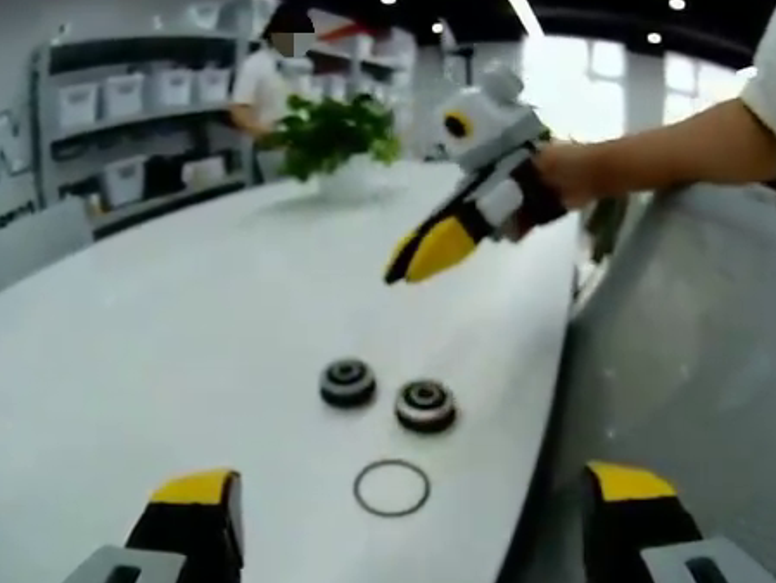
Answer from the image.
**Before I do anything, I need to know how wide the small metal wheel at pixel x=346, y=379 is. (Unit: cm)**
The breadth of the small metal wheel at pixel x=346, y=379 is about 4.1cm.

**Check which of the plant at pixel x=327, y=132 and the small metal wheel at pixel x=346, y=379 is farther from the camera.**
Measured from the camera, the farther of the plant at pixel x=327, y=132 and the small metal wheel at pixel x=346, y=379 is the plant.

